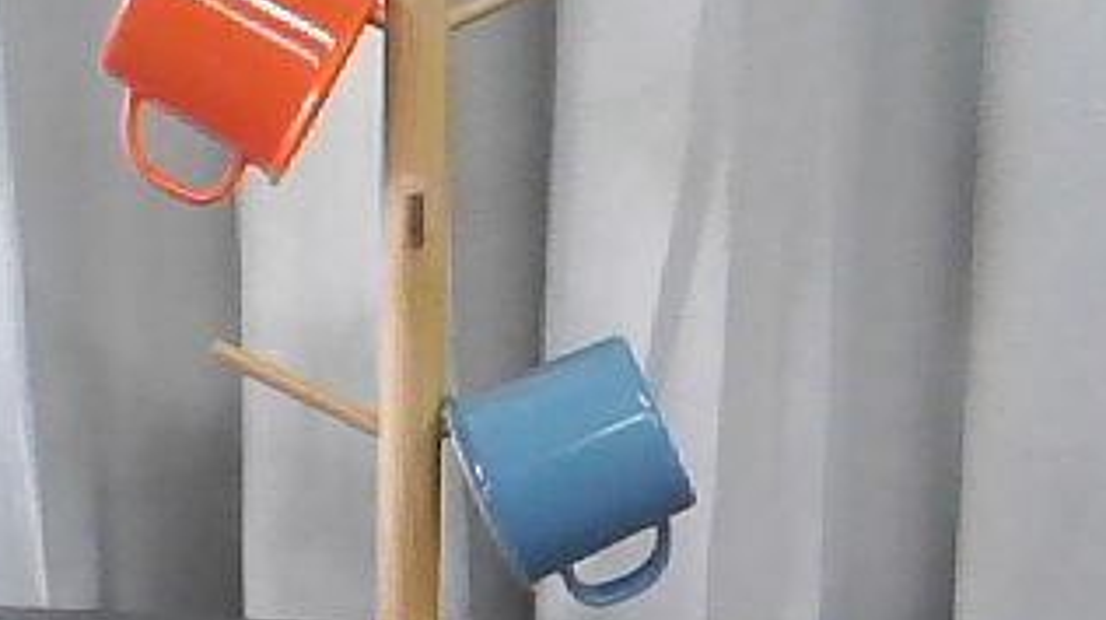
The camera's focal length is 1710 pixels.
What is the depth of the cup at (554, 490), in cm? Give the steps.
Physical size ≈ 6.8 cm
Endpoints: (484, 521), (671, 441)
Apparent size = sqrt((671 - 484)^2 + (521 - 441)^2) = 203 px
Depth = focal length * physical size / apparent size = 1710 * 6.8 / 203 = 57.3 cm
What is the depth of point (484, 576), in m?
0.76
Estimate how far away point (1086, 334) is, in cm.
70.1
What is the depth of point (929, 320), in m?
0.73
